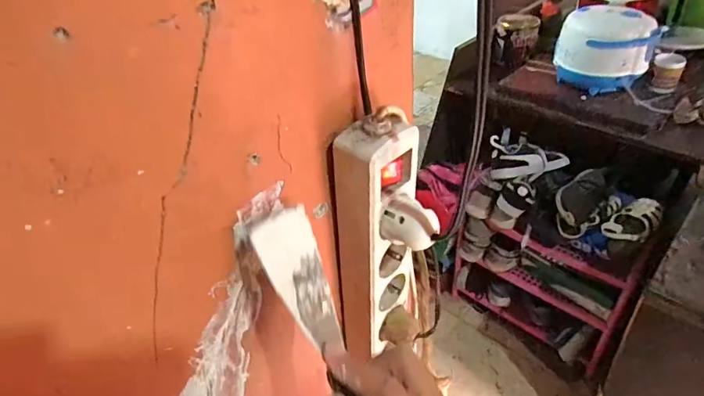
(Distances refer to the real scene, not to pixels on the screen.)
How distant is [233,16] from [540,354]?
1704 mm

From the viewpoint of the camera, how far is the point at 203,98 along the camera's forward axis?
9.19 inches

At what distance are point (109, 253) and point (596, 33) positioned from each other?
62.11 inches

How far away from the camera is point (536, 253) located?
147.2 centimetres

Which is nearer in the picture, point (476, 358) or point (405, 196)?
point (405, 196)

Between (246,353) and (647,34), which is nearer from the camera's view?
(246,353)

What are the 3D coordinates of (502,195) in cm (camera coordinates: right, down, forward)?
(48.0, -0.9, 144.7)

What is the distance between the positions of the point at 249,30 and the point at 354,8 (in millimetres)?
79

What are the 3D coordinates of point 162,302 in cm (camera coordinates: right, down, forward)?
(-11.0, 6.1, 26.4)

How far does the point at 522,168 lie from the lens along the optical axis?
1445 millimetres

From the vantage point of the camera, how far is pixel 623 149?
4.683ft

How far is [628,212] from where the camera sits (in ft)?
4.231

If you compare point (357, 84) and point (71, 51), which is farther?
point (357, 84)

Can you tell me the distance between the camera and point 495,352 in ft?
5.472

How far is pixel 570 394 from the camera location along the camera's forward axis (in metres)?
1.540

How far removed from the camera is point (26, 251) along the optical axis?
199mm

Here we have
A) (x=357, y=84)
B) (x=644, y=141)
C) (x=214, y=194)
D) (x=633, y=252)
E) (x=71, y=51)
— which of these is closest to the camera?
(x=71, y=51)

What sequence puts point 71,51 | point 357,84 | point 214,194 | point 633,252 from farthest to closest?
1. point 633,252
2. point 357,84
3. point 214,194
4. point 71,51

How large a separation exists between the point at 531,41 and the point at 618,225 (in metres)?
0.850

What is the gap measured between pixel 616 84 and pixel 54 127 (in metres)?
1.647

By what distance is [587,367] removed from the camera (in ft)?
4.864

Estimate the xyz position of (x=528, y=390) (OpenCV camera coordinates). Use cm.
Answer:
(59.0, 64.2, 151.8)

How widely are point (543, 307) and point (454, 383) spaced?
1.318ft
